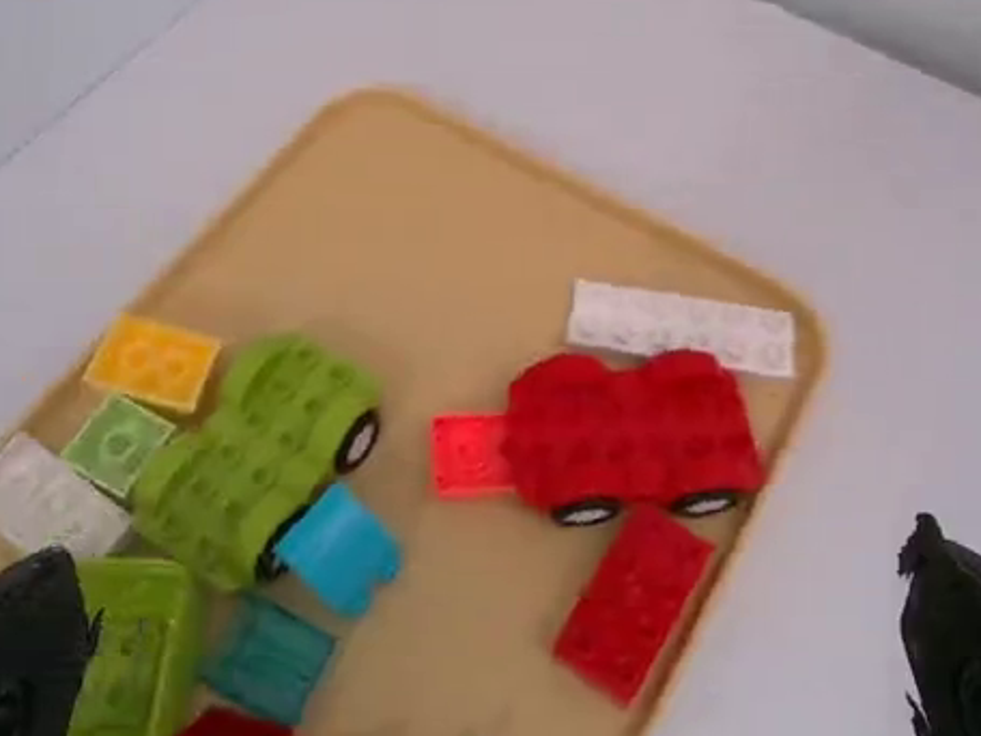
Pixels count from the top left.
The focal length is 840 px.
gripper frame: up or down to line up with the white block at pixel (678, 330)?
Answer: Down.
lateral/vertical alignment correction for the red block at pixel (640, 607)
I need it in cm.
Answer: 5.1cm right, then 15.8cm down.
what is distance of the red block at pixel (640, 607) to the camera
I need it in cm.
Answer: 29.4cm.
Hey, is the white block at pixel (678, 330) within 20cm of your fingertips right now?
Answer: No.
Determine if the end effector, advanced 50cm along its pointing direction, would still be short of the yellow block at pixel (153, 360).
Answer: No.
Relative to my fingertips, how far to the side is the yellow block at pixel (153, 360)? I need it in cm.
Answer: 13.7cm left.
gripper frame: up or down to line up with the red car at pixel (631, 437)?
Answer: Down.
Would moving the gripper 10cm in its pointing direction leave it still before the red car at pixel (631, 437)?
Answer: Yes.
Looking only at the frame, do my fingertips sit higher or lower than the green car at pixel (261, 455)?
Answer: Lower.
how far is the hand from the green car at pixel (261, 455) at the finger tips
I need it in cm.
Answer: 23.8cm.
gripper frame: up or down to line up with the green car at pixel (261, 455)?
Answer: Down.
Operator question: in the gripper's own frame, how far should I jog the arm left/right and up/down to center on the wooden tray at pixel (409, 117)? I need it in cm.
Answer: 4.2cm left, then 3.9cm down.
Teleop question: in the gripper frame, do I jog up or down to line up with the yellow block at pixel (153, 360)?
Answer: Down.
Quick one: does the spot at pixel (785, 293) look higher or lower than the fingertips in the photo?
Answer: Higher.
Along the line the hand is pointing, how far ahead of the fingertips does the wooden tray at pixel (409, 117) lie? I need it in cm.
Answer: 35.2cm.
